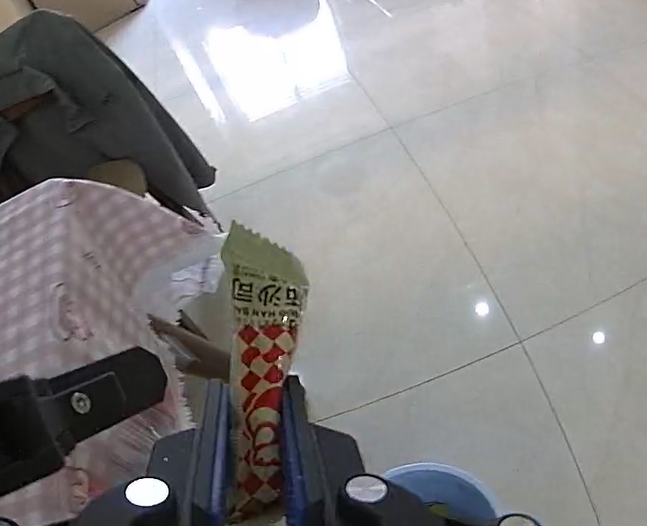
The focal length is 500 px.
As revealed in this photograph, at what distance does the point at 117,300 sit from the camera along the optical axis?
1.488 feet

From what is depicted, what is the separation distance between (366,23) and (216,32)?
2.750 ft

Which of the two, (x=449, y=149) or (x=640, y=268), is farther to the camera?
(x=449, y=149)

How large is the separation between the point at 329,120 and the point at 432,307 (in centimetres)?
78.4

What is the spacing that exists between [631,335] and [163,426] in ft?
3.054

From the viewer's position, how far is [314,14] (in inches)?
83.89

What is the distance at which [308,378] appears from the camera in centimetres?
105.8

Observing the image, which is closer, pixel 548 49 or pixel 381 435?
pixel 381 435

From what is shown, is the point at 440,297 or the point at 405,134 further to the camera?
the point at 405,134

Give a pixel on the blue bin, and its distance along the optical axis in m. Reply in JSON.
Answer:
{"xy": [438, 489], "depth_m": 0.682}

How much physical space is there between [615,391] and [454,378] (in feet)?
1.120

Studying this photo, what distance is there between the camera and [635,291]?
950 mm

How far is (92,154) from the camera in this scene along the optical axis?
104.8 centimetres

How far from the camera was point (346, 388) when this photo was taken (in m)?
1.019

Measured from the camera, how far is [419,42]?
5.706 feet

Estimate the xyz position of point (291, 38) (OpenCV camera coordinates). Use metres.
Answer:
(-0.117, -0.987, 2.041)

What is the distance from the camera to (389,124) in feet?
4.879

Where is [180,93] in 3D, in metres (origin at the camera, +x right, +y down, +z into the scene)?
(-0.609, -0.746, 2.030)
